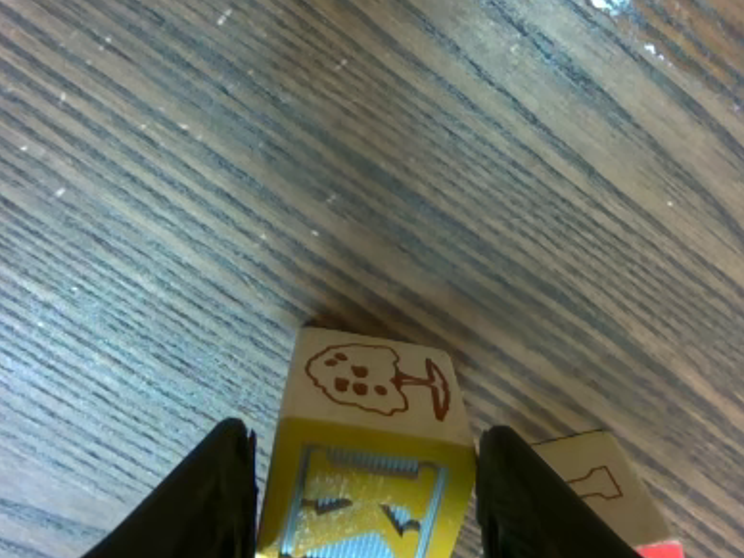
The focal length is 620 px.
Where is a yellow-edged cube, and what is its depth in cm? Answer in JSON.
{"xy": [372, 470], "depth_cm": 9.1}
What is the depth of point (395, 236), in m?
0.115
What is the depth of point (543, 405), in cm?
12.6
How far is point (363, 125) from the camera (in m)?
0.109
